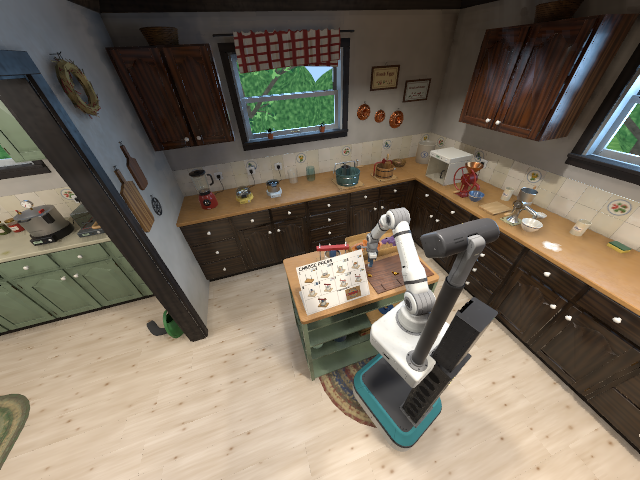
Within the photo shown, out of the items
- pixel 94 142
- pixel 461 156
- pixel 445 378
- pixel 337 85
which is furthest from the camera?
pixel 337 85

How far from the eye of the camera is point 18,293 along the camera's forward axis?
81.84 inches

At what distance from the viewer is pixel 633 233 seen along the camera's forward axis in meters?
1.61

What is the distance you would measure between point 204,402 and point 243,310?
840 millimetres

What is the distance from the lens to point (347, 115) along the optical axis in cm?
263.0

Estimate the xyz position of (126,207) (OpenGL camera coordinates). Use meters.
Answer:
(-1.176, 0.197, -1.390)

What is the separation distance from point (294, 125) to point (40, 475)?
327.23 inches

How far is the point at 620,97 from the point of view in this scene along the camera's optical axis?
60.20 inches

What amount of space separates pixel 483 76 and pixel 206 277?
3.39 m

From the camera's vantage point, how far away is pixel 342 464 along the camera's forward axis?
1.49 meters

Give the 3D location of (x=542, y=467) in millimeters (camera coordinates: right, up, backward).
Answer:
(1401, -1433, -1441)

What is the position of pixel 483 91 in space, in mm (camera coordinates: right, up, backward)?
(1451, 1318, -2030)

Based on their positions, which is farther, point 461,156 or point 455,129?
point 455,129

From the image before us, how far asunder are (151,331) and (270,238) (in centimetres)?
148.3

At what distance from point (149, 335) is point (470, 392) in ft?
9.55

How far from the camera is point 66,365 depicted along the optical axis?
2077 mm

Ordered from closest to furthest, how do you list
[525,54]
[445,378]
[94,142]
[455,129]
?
[445,378] → [94,142] → [525,54] → [455,129]

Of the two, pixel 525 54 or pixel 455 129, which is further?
pixel 455 129

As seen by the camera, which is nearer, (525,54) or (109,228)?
(109,228)

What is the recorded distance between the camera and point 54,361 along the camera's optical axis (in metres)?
2.11

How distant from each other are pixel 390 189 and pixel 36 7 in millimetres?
2784

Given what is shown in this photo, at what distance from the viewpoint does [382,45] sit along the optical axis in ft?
7.71

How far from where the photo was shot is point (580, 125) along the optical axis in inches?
68.43
